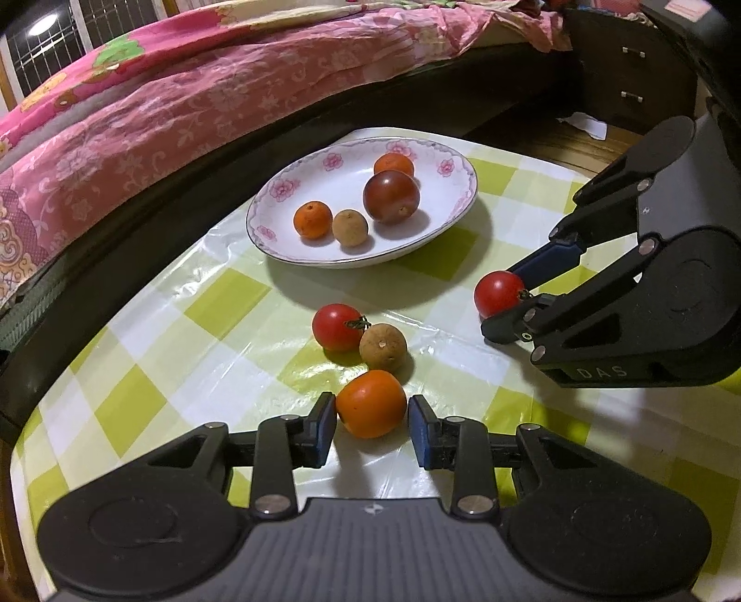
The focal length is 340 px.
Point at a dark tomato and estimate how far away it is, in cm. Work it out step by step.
Position in the image: (392, 196)
Edge pixels: (365, 210), (417, 184)
Size in the image = sqrt((417 - 365)^2 + (210 - 184)^2) = 58 px
Real size ≈ 4.2 cm
Depth = focal length * real size / size in the image = 340 * 4.2 / 58 = 24.6 cm
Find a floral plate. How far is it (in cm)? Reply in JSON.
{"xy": [324, 185], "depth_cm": 30.3}
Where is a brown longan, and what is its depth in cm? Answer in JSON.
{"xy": [383, 348], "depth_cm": 17.1}
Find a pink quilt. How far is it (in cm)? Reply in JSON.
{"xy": [185, 93], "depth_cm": 23.9}
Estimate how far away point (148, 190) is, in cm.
25.2
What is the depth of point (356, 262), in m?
0.198
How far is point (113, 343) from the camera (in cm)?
22.8
